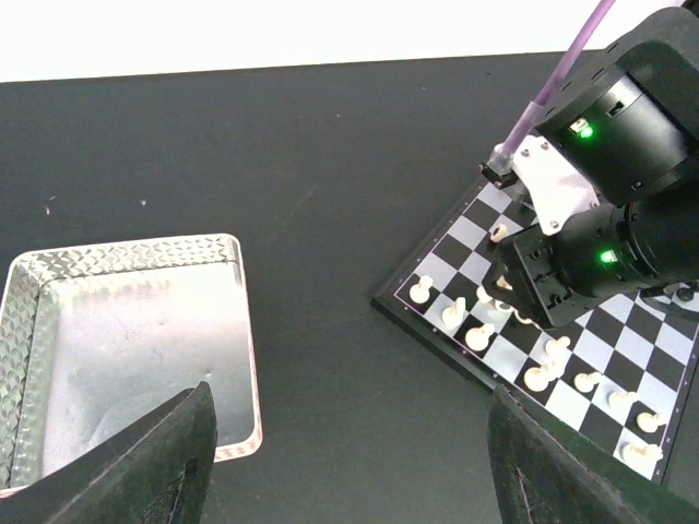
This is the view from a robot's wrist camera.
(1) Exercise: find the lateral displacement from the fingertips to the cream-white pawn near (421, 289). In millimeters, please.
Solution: right by 58 millimetres
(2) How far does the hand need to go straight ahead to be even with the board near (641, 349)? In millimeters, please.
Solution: 256 millimetres
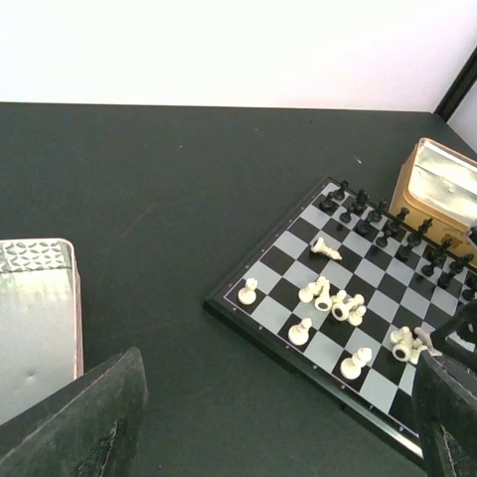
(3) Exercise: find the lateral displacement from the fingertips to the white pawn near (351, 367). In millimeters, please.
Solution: right by 64 millimetres
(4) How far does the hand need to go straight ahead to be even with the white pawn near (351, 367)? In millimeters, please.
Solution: 209 millimetres
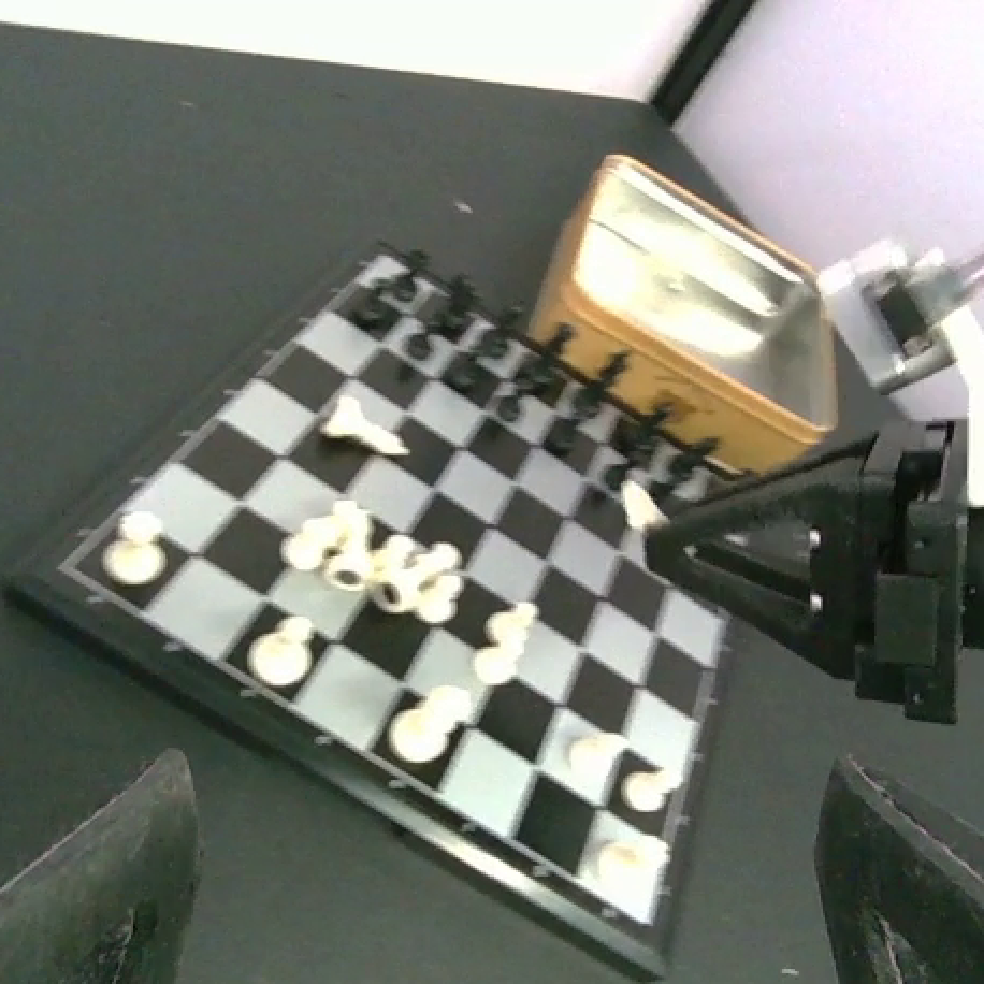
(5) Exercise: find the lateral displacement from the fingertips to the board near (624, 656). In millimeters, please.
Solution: right by 49 millimetres
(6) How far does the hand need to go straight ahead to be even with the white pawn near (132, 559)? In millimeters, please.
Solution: 193 millimetres
